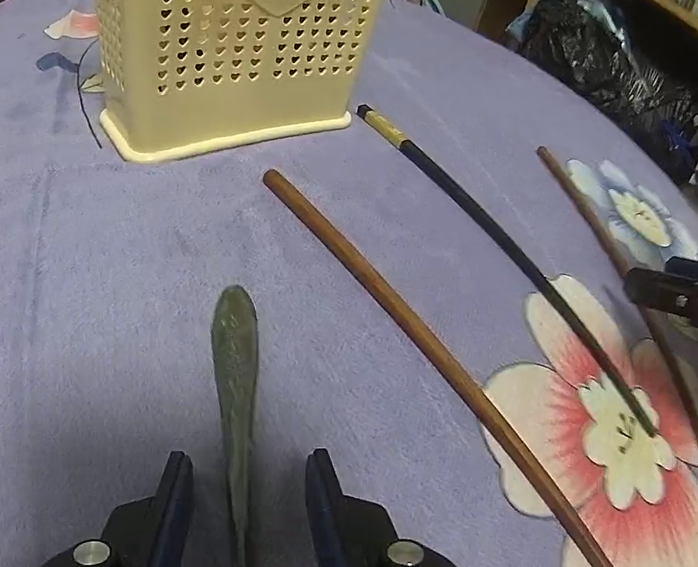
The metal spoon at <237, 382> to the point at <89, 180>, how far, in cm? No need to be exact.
12
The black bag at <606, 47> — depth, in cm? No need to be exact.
64
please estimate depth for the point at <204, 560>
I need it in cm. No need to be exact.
10
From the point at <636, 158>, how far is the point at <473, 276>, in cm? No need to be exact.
35
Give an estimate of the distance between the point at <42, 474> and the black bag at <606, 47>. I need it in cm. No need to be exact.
87
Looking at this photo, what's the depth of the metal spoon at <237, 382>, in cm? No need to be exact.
14
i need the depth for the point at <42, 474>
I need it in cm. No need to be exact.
10
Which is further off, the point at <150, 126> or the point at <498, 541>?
point at <150, 126>
